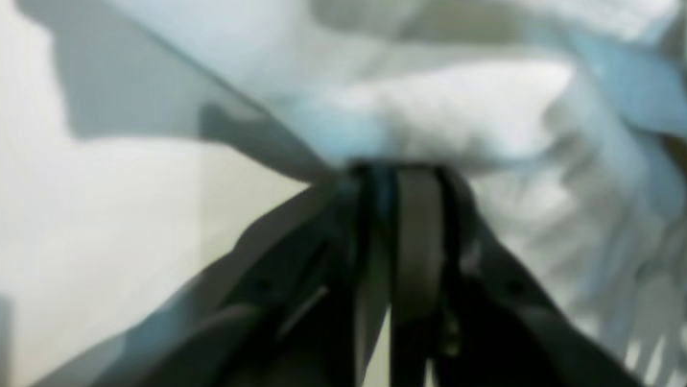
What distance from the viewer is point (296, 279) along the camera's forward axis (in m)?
0.086

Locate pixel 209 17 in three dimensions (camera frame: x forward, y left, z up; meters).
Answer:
(0.102, 0.024, 0.032)

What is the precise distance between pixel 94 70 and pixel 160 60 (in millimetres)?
11

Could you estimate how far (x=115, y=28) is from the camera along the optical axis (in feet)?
0.323

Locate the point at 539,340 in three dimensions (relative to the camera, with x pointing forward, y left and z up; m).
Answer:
(0.068, -0.027, -0.020)

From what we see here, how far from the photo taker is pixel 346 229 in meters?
0.096

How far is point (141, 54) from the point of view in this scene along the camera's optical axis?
101mm

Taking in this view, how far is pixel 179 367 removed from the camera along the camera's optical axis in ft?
0.222

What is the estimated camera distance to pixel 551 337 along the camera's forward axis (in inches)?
2.70

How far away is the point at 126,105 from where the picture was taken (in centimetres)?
10.0

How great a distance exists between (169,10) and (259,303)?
0.181 feet

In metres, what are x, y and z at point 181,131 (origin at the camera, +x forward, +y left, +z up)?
(0.105, 0.030, 0.011)

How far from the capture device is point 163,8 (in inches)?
3.90

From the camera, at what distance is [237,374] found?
0.069m
